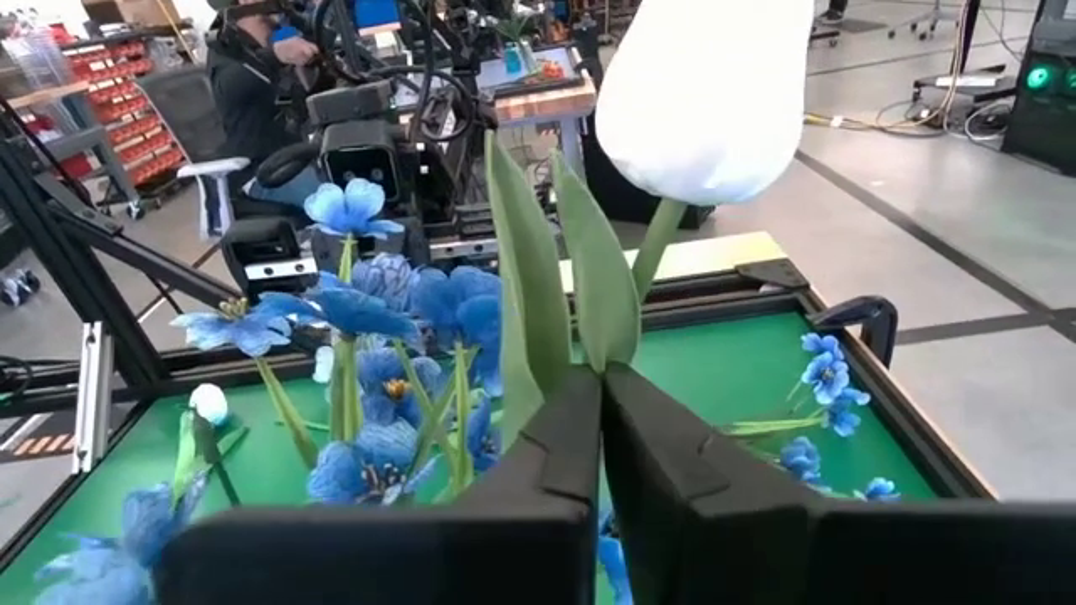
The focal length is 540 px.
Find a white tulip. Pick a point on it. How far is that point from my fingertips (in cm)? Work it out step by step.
Where the fingertips would meet: pixel (590, 394), depth ≈ 10.9 cm
White tulip: pixel (207, 397), depth ≈ 54.7 cm
Forward = object depth - fingertip depth = 54.7 - 10.9 = 43.8 cm
Right of the fingertips ≈ -34.6 cm
Down from the fingertips ≈ 7.8 cm
Straight-line distance = √(forward² + right² + down²) = √(43.8² + (-34.6)² + 7.8²) = 56.4 cm
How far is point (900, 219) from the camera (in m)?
2.318
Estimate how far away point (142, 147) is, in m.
4.079
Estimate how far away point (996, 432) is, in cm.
134.5
